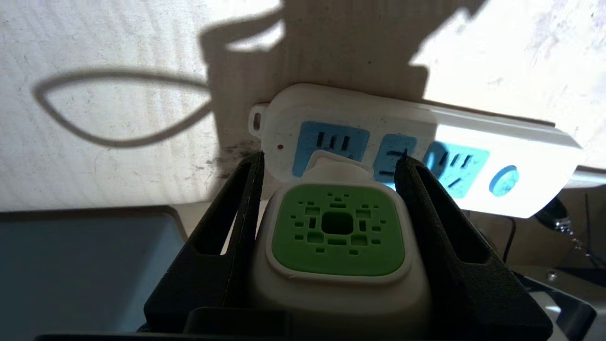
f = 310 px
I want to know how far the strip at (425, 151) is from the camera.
The distance from the camera to the strip at (425, 151) is 16cm.
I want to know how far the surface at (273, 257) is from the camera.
The distance from the camera to the surface at (273, 257) is 8cm.
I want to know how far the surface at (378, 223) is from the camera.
The distance from the camera to the surface at (378, 223) is 9cm.
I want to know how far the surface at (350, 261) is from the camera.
The distance from the camera to the surface at (350, 261) is 8cm.
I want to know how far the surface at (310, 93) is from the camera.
The distance from the camera to the surface at (310, 93) is 15cm.
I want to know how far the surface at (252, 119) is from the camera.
The distance from the camera to the surface at (252, 119) is 18cm.
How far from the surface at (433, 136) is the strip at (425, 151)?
The distance of the strip at (425, 151) from the surface at (433, 136) is about 1cm.
